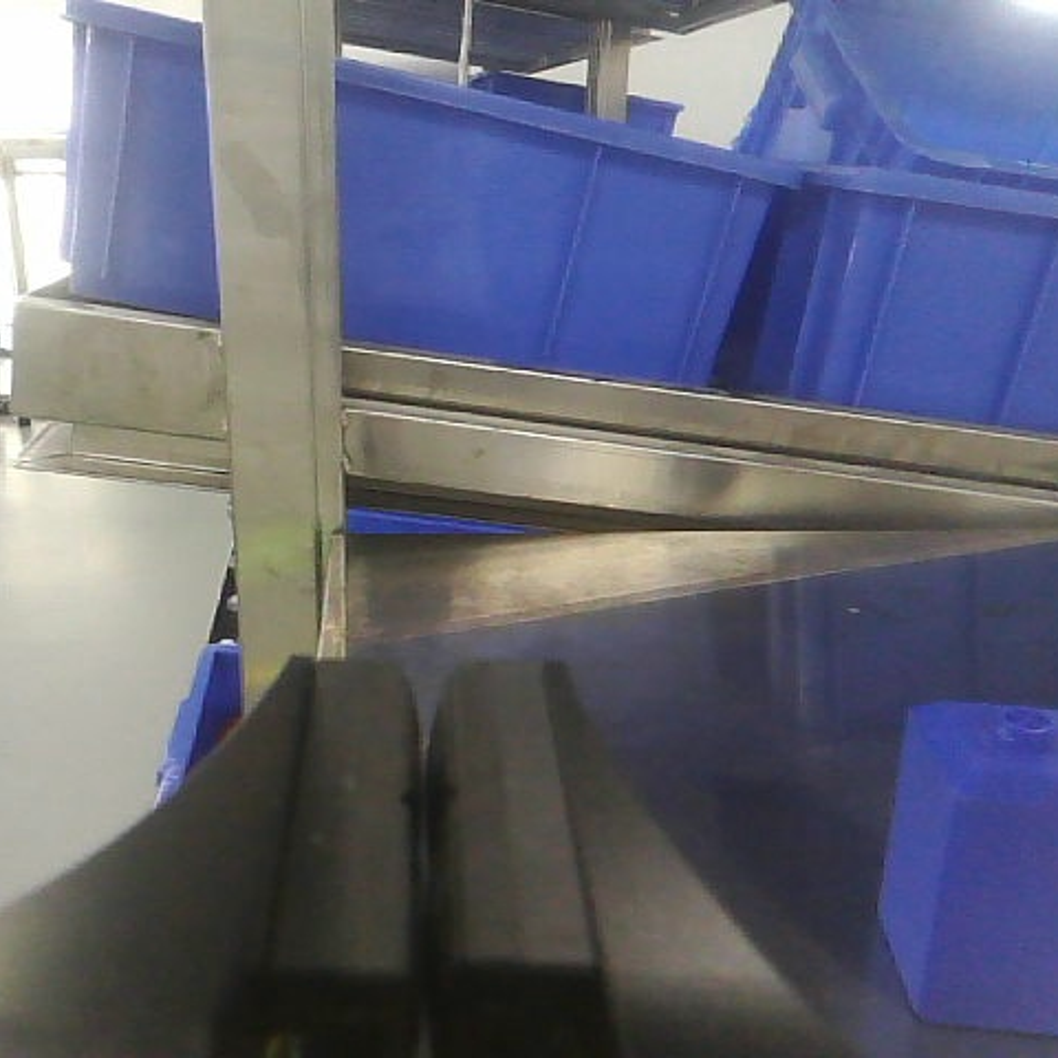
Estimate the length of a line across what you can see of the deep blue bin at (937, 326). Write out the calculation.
Physical size ≈ 14.6 cm
Edges: (924, 416), (959, 180)
Size in pixels = √((959 − 924)² + (416 − 180)²) = 239 px
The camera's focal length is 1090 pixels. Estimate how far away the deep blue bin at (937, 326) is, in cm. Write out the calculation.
Depth = focal length × physical size / size in pixels = 1090 × 14.6 / 239 = 66.6 cm
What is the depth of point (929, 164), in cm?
66.3
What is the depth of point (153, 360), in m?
0.628
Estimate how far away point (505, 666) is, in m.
0.111
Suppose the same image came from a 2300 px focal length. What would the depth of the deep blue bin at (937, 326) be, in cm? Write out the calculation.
Depth = focal length × physical size / size in pixels = 2300 × 14.6 / 239 = 140.5 cm
